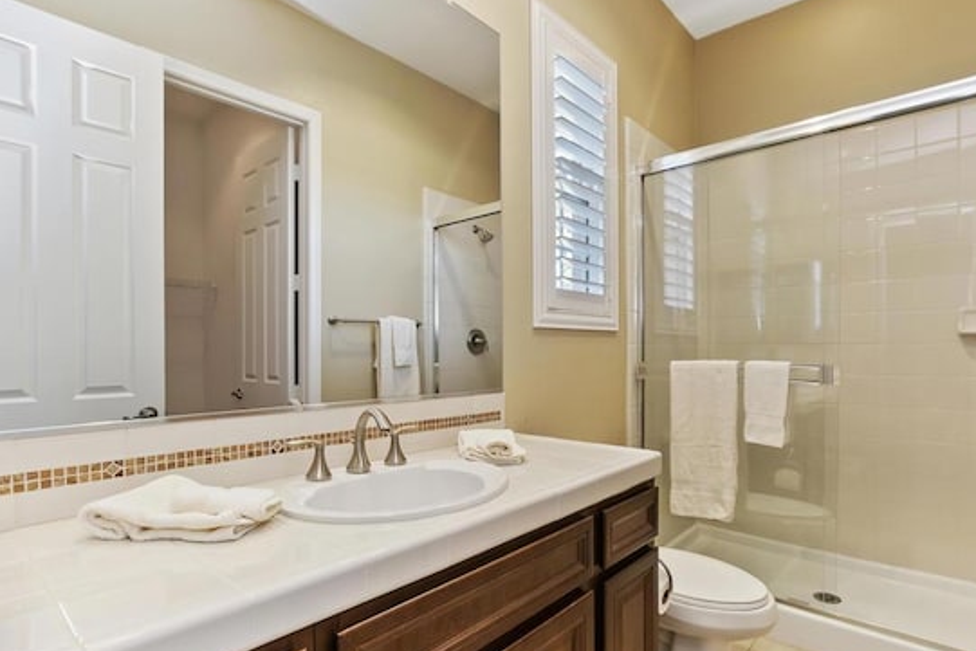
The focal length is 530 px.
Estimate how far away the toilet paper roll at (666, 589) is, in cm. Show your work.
Endpoints: (660, 556), (661, 615)
Actual size ≈ 17.4 cm
Size in pixels = √((661 − 660)² + (615 − 556)²) = 59 px
Distance from the camera = focal length × actual size / size in pixels = 530 × 17.4 / 59 = 156.3 cm
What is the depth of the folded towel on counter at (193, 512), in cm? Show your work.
Endpoints: (82, 508), (281, 508)
Actual size ≈ 28.9 cm
Size in pixels = 281 − 82 = 199 px
Distance from the camera = focal length × actual size / size in pixels = 530 × 28.9 / 199 = 77.0 cm
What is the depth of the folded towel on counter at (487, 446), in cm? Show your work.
Endpoints: (457, 450), (525, 450)
Actual size ≈ 16.8 cm
Size in pixels = 525 − 457 = 68 px
Distance from the camera = focal length × actual size / size in pixels = 530 × 16.8 / 68 = 130.9 cm
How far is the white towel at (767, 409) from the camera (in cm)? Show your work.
Endpoints: (767, 360), (763, 445)
Actual size ≈ 33.6 cm
Size in pixels = √((767 − 763)² + (445 − 360)²) = 85 px
Distance from the camera = focal length × actual size / size in pixels = 530 × 33.6 / 85 = 209.5 cm
